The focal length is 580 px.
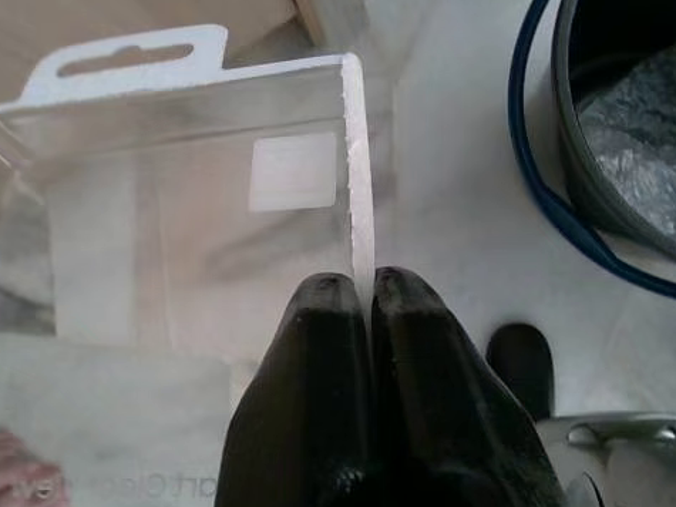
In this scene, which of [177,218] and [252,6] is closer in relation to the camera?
[177,218]

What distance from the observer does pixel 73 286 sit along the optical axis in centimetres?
14.5

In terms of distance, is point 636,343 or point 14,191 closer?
point 14,191

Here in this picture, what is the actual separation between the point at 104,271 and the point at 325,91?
0.235ft

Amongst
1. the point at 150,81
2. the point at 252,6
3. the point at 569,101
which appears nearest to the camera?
the point at 150,81

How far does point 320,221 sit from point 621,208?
316 millimetres

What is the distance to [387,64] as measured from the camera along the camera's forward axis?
0.668 m

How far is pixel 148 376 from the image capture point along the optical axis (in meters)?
0.135

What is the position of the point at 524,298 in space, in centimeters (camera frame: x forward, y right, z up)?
(63.2, 20.0, -4.8)

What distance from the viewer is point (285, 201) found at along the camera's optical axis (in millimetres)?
138

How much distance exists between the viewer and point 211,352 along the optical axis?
135 millimetres

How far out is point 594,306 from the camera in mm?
620

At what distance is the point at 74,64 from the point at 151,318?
0.226 feet

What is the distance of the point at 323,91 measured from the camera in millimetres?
130

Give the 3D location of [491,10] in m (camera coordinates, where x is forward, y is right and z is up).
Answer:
(0.654, 0.172, 0.274)

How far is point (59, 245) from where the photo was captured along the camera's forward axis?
0.147m

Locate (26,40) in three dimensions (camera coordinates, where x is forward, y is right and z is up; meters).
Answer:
(0.381, -0.212, 0.145)

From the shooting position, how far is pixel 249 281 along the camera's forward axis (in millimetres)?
137

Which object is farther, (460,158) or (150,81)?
(460,158)

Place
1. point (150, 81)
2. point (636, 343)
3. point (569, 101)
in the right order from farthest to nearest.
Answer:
point (636, 343)
point (569, 101)
point (150, 81)

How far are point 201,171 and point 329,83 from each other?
0.133 ft

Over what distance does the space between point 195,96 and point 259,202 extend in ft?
0.095

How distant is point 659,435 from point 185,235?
0.292 metres
